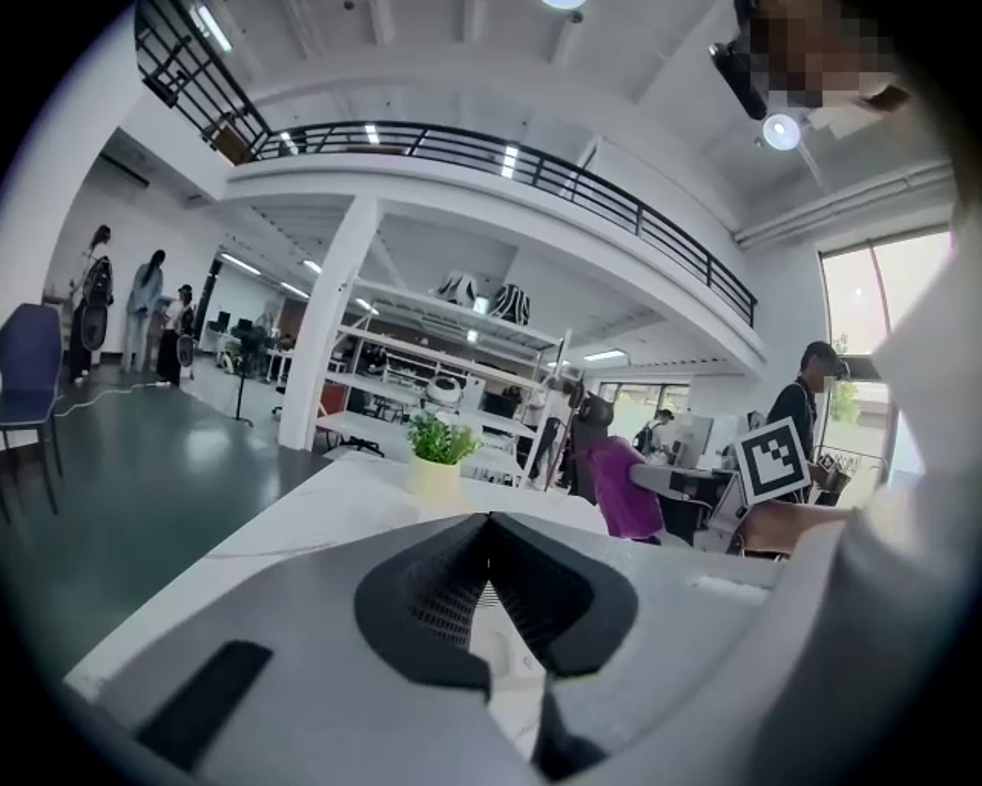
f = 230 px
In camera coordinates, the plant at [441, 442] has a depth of 46.4 cm.
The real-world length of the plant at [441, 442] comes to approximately 13.8 cm.
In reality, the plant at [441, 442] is 8.5 cm wide.
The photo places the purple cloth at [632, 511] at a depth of 23.0 cm.
